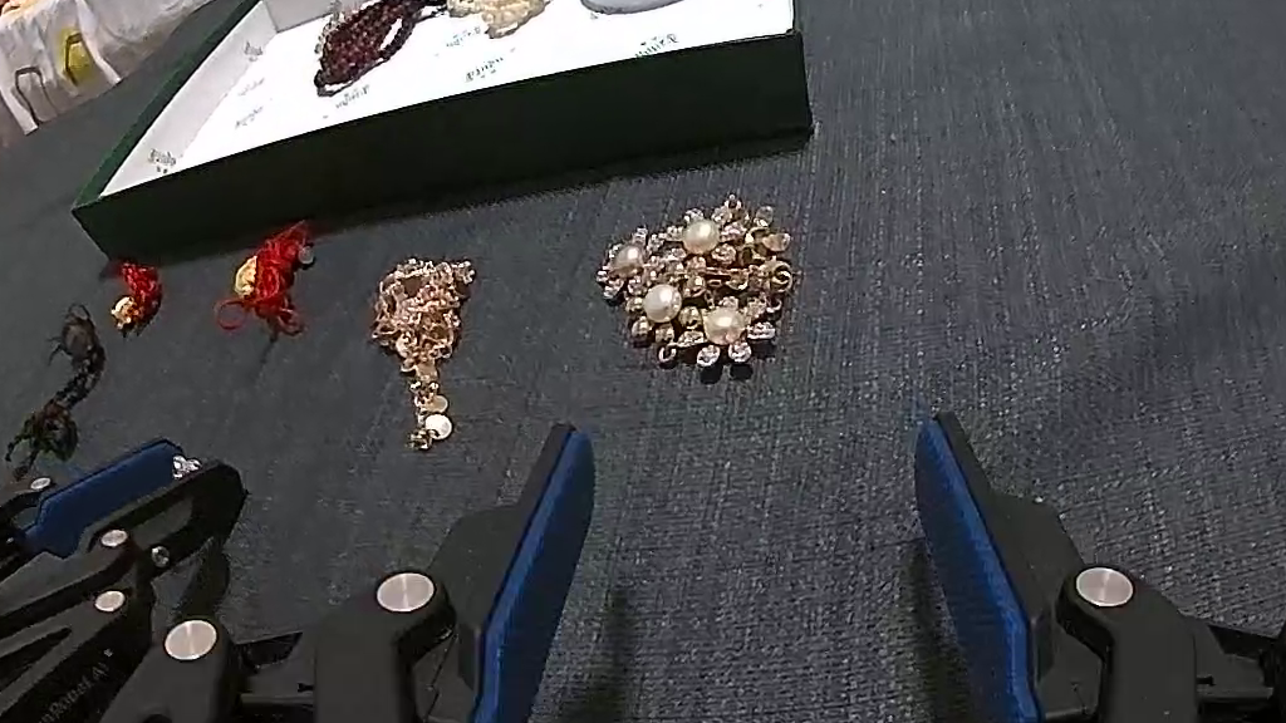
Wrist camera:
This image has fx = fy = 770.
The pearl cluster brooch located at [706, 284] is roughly 4.1 cm across.
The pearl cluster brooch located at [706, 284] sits 18.5 cm from the camera.
